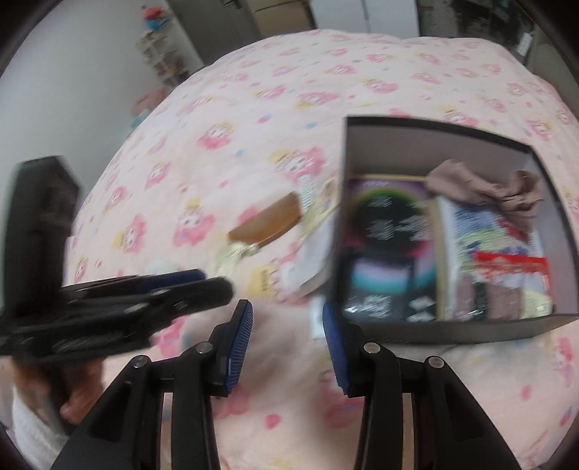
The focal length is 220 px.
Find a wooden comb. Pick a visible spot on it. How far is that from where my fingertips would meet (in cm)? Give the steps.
Where the fingertips would meet: pixel (290, 309), depth ≈ 12.9 cm
Wooden comb: pixel (278, 217), depth ≈ 27.8 cm
Ahead = object depth − fingertip depth = 27.8 − 12.9 = 14.9 cm
Right of the fingertips ≈ -1.3 cm
Down from the fingertips ≈ -7.4 cm
Total distance = √(ahead² + right² + down²) = √(14.9² + (-1.3)² + (-7.4)²) = 16.7 cm
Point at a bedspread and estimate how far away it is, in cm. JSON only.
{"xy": [254, 126], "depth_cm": 39.8}
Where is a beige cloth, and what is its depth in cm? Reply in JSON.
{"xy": [465, 191], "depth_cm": 18.9}
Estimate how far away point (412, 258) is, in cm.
19.1
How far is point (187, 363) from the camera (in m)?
0.068
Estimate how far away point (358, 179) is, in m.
0.250
